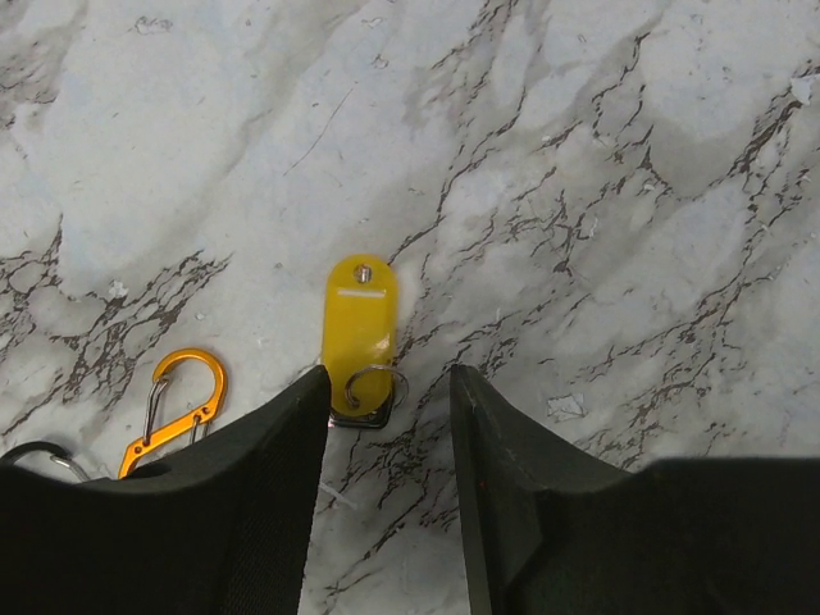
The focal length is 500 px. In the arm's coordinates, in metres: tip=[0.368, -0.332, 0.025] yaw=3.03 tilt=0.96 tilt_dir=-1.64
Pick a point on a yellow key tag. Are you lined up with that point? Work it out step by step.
Yellow key tag: at (363, 287)
Going straight down, the gripper lands at: (391, 376)
Gap right in the image ≈ -0.008 m
Gap up in the image ≈ 0.027 m
Image right, in the arm's axes = (cos(yaw), sin(yaw)) = (cos(3.03), sin(3.03)) = (-0.994, 0.111)
Image up, in the arm's axes = (-sin(yaw), cos(yaw)) = (-0.111, -0.994)
Move = gap right × image right + gap up × image up = -0.008 × (-0.994, 0.111) + 0.027 × (-0.111, -0.994) = (0.005, -0.028) m
New position = tip + move = (0.368, -0.332) + (0.005, -0.028) = (0.373, -0.360) m
Distance to move = √(0.005² + (-0.028)²) = 0.028 m
Lined up (within 0.02 m)? 0.028 ≥ 0.02, so no
